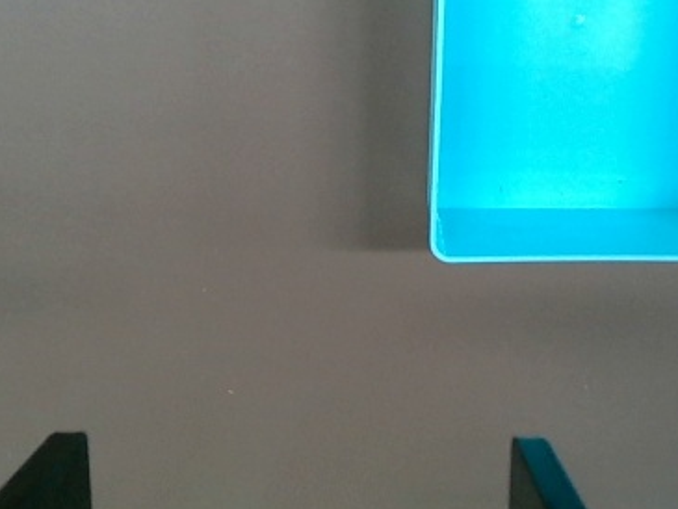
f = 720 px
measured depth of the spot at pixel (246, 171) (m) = 0.58
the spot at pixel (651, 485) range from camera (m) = 0.67
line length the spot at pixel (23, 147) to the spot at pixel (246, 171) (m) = 0.18
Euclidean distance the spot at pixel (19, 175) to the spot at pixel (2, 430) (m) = 0.24
